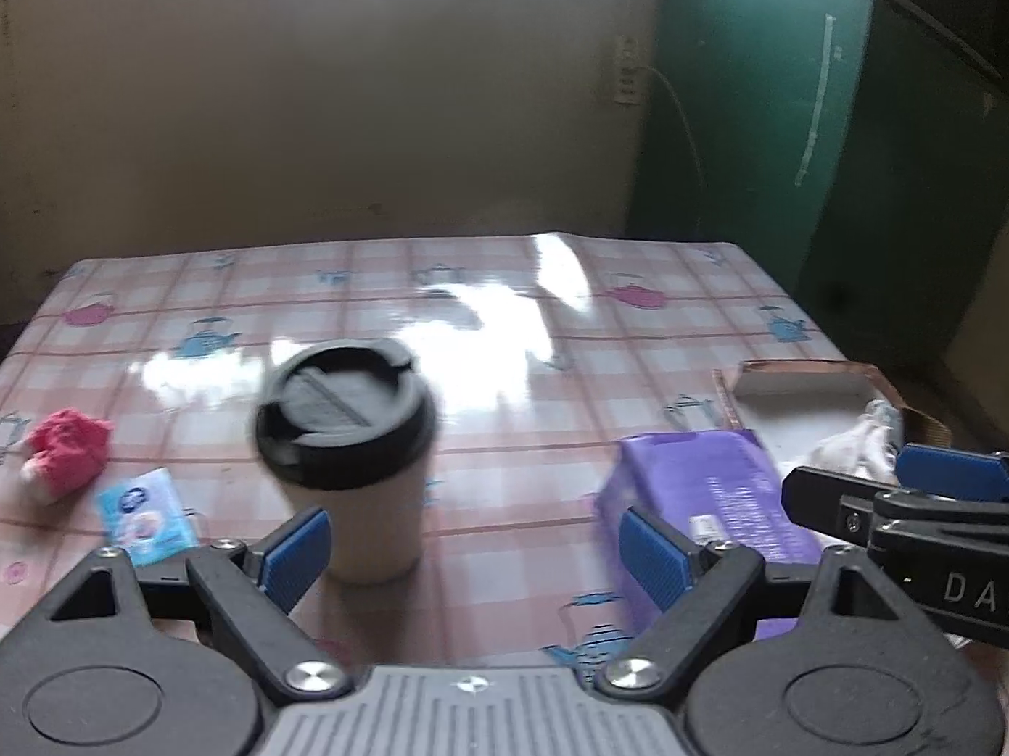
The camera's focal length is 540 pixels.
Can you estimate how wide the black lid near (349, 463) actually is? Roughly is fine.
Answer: 8 centimeters.
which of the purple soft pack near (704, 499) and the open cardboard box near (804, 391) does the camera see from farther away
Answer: The open cardboard box.
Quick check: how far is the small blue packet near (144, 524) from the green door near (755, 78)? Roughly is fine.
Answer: 99 centimeters.
